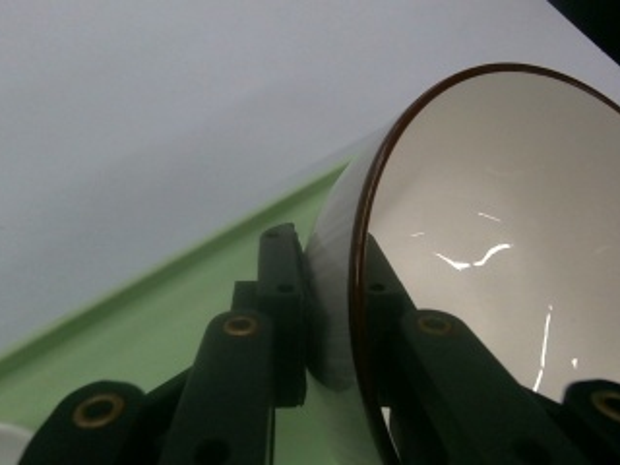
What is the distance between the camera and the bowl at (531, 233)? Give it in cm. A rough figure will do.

14 cm

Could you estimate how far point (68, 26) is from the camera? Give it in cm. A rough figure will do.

19 cm

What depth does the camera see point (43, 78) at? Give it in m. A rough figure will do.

0.17 m

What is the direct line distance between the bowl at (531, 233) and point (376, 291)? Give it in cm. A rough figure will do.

8 cm

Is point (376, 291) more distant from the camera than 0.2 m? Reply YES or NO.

NO

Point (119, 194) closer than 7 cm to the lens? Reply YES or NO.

NO

